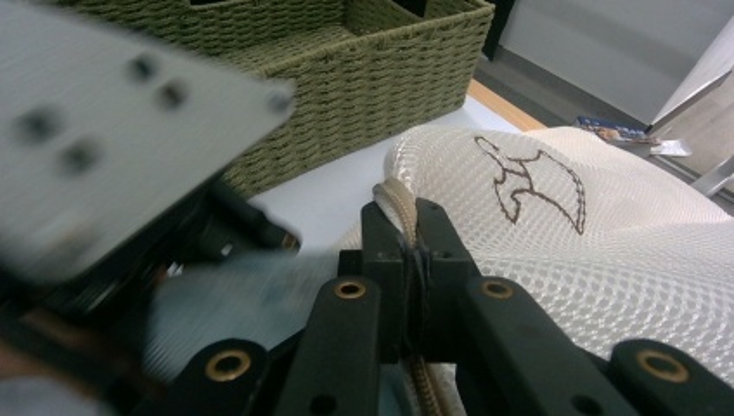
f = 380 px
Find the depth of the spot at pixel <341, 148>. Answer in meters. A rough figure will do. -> Approximately 0.37 m.
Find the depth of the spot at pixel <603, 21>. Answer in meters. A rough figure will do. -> Approximately 1.36 m.
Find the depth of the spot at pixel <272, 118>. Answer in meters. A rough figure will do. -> Approximately 0.07 m.
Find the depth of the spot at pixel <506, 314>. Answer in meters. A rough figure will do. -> Approximately 0.08 m.
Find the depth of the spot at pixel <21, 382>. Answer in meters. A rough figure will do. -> Approximately 0.07 m.
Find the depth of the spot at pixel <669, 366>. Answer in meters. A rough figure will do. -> Approximately 0.07 m.
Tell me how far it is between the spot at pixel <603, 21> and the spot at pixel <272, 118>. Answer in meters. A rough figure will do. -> Approximately 1.70 m.
